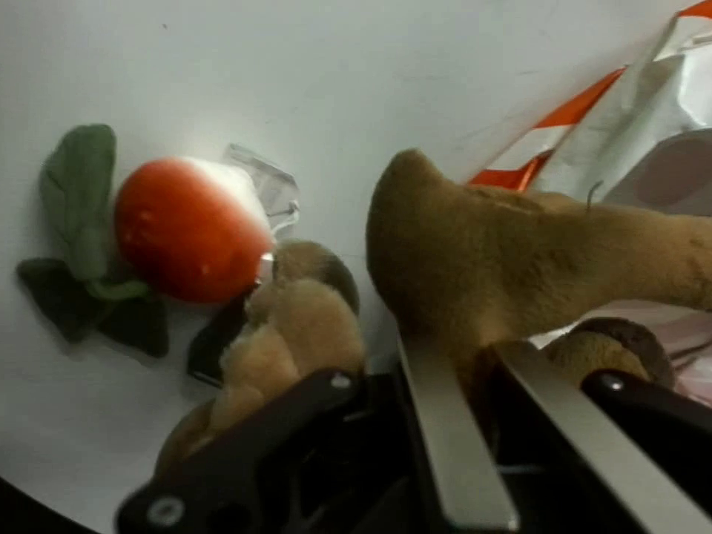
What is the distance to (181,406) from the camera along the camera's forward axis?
45.0cm

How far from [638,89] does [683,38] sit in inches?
1.11

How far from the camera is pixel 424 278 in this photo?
0.447ft

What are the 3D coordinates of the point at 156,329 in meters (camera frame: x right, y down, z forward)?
(-0.135, 0.042, 0.364)

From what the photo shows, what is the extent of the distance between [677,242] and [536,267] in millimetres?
36

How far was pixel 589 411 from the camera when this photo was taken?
10.3 cm

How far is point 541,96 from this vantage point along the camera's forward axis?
0.936 feet

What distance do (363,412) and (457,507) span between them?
45 millimetres

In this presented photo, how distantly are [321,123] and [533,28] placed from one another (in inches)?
4.46

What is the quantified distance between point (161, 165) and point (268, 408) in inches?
7.72

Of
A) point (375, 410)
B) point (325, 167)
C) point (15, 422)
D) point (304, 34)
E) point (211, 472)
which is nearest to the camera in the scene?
point (211, 472)

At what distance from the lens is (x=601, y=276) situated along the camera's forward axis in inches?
5.18

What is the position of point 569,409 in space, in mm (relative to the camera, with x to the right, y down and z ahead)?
(40, 27, 104)

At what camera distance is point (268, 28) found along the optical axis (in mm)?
259

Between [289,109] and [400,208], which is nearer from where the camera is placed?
[400,208]

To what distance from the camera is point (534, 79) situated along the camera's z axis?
0.918 feet

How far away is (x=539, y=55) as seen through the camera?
27.2 centimetres

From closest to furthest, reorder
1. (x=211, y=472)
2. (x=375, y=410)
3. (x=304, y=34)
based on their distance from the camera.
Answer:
(x=211, y=472) → (x=375, y=410) → (x=304, y=34)

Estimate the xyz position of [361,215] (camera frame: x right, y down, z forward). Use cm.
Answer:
(0.3, -3.1, 33.1)

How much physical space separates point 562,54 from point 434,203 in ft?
0.60

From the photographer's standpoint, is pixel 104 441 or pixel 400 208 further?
pixel 104 441

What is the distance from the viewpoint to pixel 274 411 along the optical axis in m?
0.11

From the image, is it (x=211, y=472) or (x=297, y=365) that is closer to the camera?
(x=211, y=472)
